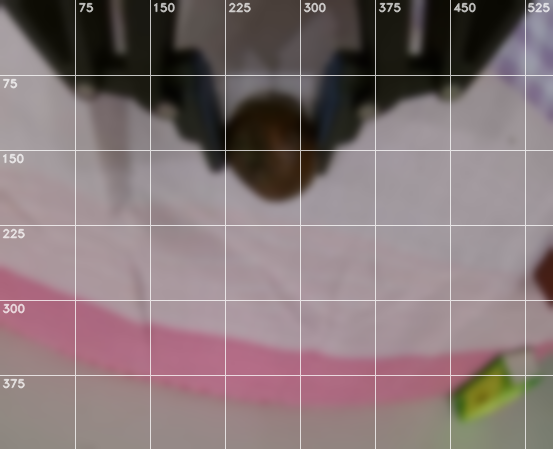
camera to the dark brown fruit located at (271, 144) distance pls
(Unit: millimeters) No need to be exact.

95 mm

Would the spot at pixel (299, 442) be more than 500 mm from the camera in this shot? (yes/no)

no

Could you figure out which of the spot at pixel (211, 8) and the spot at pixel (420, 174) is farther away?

the spot at pixel (420, 174)

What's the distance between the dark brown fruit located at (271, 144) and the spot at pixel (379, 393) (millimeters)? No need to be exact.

355 mm

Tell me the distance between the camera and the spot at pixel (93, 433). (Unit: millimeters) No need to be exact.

216 mm

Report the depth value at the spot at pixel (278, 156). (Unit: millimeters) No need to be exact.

97 mm

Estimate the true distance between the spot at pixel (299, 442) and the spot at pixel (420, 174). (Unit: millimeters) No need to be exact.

335 mm

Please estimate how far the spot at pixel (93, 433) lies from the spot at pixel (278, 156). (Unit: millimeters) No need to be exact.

375 mm

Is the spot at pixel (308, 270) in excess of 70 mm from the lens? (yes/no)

yes

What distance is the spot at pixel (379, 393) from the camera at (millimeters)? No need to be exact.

305 mm

